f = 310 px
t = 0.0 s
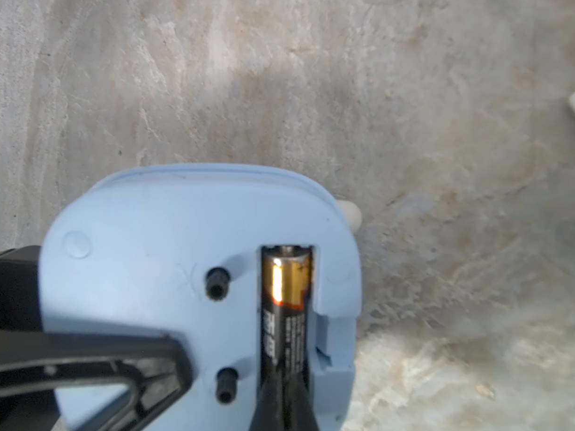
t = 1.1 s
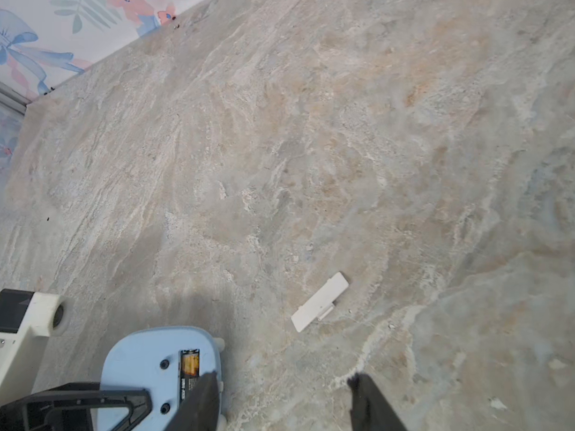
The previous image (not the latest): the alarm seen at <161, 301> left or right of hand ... left
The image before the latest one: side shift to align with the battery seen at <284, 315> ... 2 mm left
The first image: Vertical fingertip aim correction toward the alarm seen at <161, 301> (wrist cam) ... up
